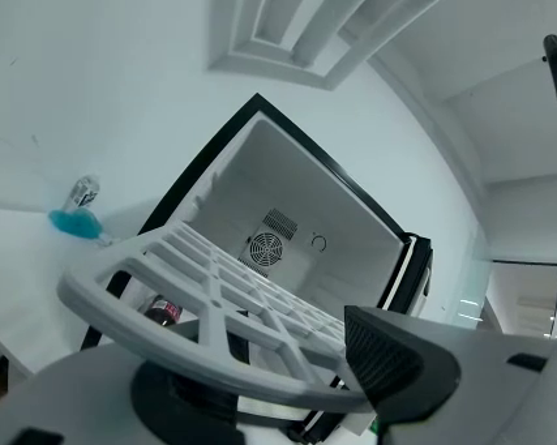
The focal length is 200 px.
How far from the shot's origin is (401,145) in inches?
43.53

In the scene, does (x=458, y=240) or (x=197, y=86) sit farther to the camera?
(x=458, y=240)

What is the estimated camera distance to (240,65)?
776mm

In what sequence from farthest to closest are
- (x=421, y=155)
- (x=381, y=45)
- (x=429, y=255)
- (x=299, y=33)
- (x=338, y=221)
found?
(x=421, y=155)
(x=299, y=33)
(x=381, y=45)
(x=338, y=221)
(x=429, y=255)

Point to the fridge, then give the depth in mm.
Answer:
[305, 199], 431 mm

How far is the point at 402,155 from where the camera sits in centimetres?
110.3

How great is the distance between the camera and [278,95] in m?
0.832

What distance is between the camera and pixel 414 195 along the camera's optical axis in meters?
1.125

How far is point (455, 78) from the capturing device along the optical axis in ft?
3.437

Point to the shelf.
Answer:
(214, 290)

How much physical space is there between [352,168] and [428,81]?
4.835ft

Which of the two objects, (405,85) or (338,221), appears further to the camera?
(405,85)

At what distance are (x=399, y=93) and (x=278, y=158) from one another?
4.984 ft

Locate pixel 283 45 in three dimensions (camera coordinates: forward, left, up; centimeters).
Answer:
(85.4, -1.1, 98.3)

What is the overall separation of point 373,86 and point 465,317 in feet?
7.593

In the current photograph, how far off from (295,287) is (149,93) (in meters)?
0.880

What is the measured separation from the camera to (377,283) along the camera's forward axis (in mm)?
356

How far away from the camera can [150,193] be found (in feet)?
2.145

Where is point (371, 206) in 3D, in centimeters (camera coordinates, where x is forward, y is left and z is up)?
(32.9, -16.6, 2.7)
